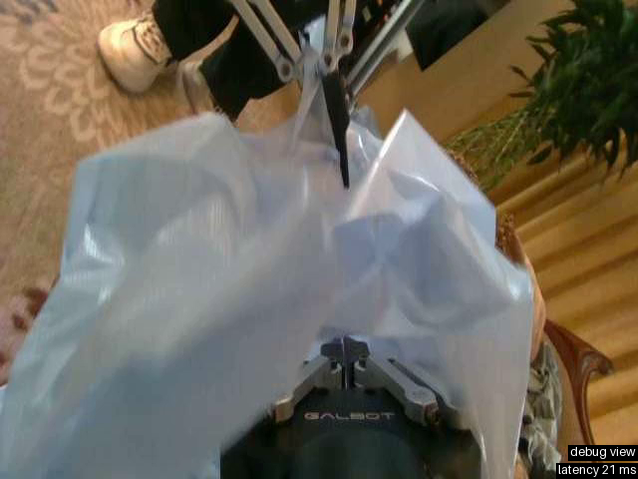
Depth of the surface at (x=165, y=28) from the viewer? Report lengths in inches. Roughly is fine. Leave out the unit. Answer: 27
